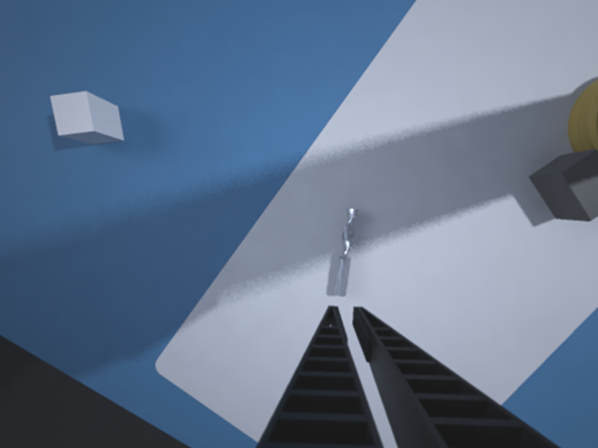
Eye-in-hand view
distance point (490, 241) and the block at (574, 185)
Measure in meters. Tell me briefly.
roughly 0.075 metres
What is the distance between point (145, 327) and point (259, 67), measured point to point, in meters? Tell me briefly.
The distance is about 0.305 metres.
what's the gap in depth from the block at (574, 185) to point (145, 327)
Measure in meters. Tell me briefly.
Looks like 0.067 metres.
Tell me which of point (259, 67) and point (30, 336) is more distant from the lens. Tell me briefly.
point (30, 336)
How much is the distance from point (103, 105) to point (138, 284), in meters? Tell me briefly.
0.184 metres or so.
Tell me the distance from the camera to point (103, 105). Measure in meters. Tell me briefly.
I'd estimate 0.225 metres.
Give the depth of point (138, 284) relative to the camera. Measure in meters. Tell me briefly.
Estimated at 0.261 metres.
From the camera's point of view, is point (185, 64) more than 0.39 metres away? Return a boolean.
False
